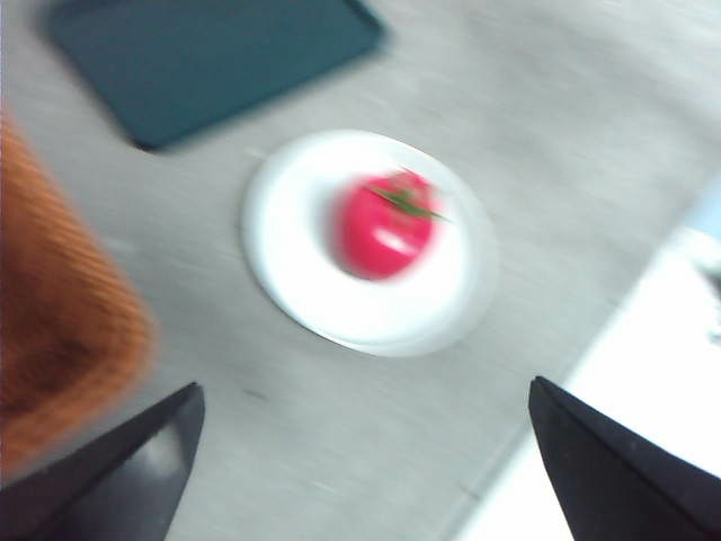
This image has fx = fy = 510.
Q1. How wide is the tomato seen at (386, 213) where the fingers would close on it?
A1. Looks like 7.4 centimetres.

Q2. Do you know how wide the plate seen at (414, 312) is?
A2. 21.0 centimetres, roughly.

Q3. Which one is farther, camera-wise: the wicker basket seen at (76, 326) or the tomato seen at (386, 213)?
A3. The tomato sits farther back.

